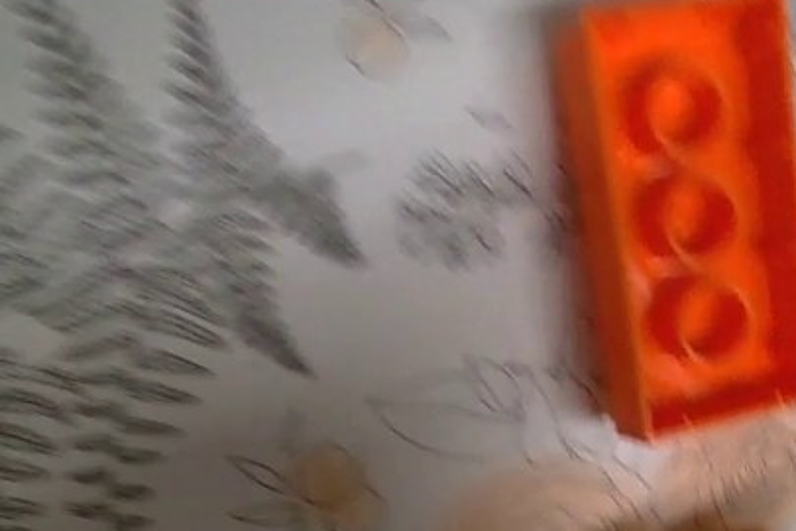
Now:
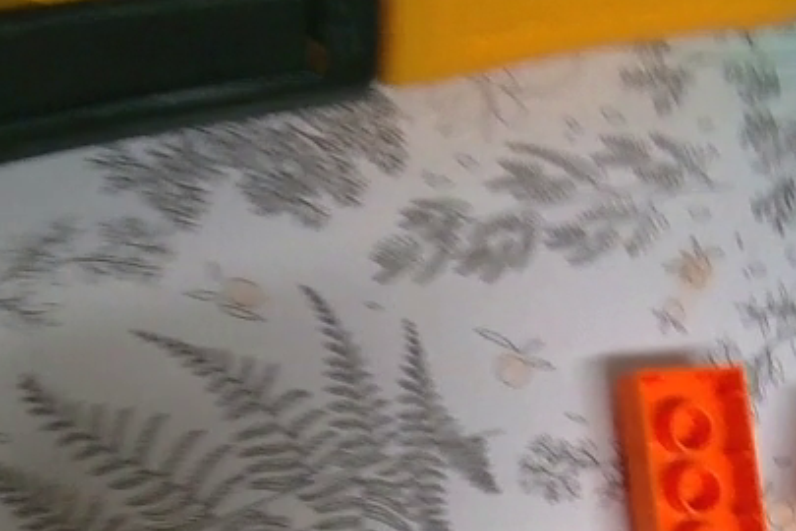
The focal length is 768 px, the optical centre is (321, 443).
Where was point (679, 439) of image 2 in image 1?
[665, 134]
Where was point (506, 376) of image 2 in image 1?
[360, 57]
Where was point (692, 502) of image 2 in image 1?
[687, 242]
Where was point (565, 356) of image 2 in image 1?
[463, 7]
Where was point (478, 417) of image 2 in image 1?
[317, 138]
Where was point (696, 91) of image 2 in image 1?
out of view
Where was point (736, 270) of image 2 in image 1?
out of view
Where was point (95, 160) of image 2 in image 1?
out of view
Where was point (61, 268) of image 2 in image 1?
out of view
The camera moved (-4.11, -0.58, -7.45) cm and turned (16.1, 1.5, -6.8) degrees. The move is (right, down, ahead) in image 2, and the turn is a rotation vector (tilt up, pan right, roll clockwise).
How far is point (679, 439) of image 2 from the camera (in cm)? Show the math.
Same point in image 1: (665, 134)
Lens distortion: small
Corrected for the turn = (665, 134) rotated by (-16.1, -1.5, 6.8) degrees = (640, 404)
Shift in x = 640 - 679 = -39 px
Pixels from centre = 640 - 321 = 319 px
Depth = (focal length · move right - pixels from centre · move ahead) / shift = (768 · (-4.11) - 319 · (-7.45)) / (-39) = (-3156.48 - (-2376.55)) / (-39) = -779.93 / (-39) = 20.0 cm
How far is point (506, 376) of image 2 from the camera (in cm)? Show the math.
Same point in image 1: (360, 57)
Lens distortion: small
Corrected for the turn = (360, 57) rotated by (-16.1, -1.5, 6.8) degrees = (366, 305)
Shift in x = 366 - 506 = -140 px
Pixels from centre = 366 - 321 = 45 px
Depth = (focal length · move right - pixels from centre · move ahead) / shift = (768 · (-4.11) - 45 · (-7.45)) / (-140) = (-3156.48 - (-335.25)) / (-140) = -2821.23 / (-140) = 20.2 cm
